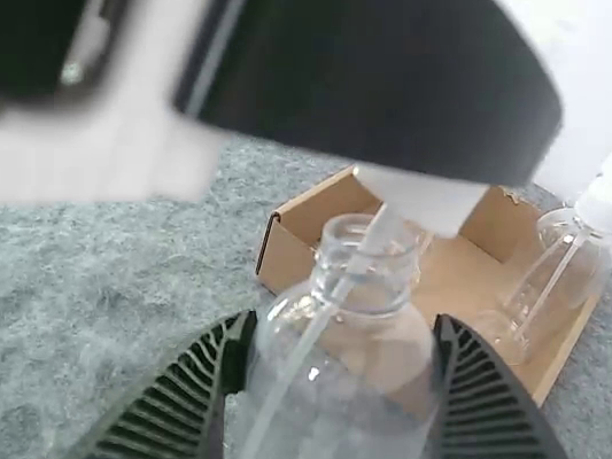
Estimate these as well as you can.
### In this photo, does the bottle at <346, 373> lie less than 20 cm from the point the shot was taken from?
Yes.

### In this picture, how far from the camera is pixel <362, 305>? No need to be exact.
10 cm.

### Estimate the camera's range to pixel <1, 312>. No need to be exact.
25 cm.

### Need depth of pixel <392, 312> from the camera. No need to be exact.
10 cm.

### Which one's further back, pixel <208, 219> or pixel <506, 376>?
Pixel <208, 219>.

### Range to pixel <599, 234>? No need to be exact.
24 cm.

